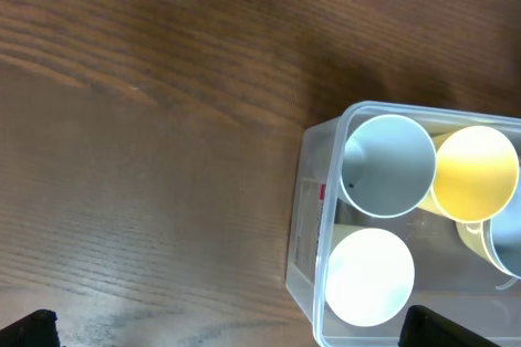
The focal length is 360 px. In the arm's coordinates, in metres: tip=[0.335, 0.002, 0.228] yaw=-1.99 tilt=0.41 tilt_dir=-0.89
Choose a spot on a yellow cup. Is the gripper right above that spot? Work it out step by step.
Yellow cup: at (471, 191)
Spot straight below the gripper: (171, 210)
Offset right in the picture ≈ 0.249 m
Offset up in the picture ≈ 0.023 m
Picture right, in the arm's axes = (cos(yaw), sin(yaw)) = (cos(-1.99), sin(-1.99)) = (-0.407, -0.913)
Picture up, in the arm's axes = (-sin(yaw), cos(yaw)) = (0.913, -0.407)
Move = offset right × picture right + offset up × picture up = 0.249 × (-0.407, -0.913) + 0.023 × (0.913, -0.407) = (-0.080, -0.237) m
Goal = tip + move = (0.335, 0.002) + (-0.080, -0.237) = (0.255, -0.235) m
Distance to move = √((-0.080)² + (-0.237)²) = 0.250 m
Lined up (within 0.02 m)? 0.250 ≥ 0.02, so no
